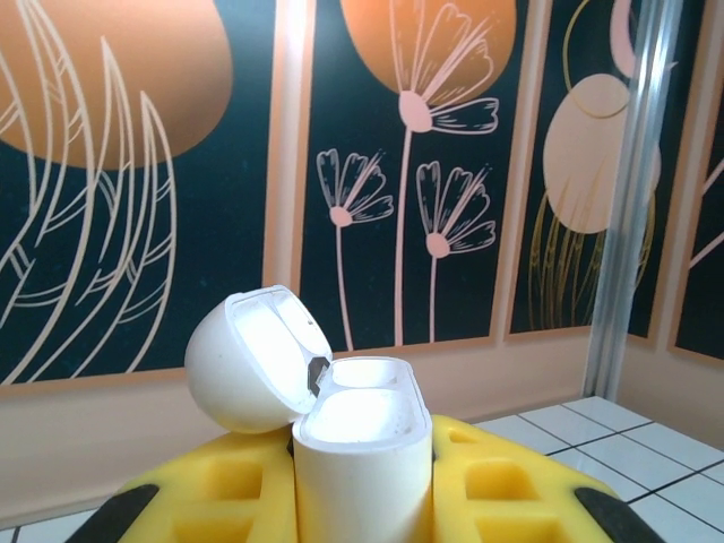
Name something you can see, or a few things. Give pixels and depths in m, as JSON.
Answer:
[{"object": "white charging case", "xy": [362, 453], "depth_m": 0.060}]

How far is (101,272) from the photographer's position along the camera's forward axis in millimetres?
413

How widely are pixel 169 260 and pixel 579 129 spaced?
625 millimetres

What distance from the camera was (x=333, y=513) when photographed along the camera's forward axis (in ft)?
0.204

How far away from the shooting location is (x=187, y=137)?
42.9 centimetres

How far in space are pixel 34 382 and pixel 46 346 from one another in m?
0.035

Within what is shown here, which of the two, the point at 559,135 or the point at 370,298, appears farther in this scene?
the point at 559,135

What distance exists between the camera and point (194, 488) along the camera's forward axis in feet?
0.209

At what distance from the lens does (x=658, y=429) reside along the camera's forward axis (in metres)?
0.652

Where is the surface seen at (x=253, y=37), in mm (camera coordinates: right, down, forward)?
(-105, -235, 442)

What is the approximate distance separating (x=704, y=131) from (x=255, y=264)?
2.276 feet

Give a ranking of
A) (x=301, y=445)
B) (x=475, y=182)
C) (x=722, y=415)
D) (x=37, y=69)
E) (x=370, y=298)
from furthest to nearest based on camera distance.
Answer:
1. (x=722, y=415)
2. (x=475, y=182)
3. (x=370, y=298)
4. (x=37, y=69)
5. (x=301, y=445)

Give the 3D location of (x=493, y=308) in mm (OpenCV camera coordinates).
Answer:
(200, 51, 667)

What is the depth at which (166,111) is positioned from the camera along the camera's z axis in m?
0.416

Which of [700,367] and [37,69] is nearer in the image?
[37,69]

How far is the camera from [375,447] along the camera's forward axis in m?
0.061

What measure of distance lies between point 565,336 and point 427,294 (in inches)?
12.45

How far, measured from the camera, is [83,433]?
42.7 cm
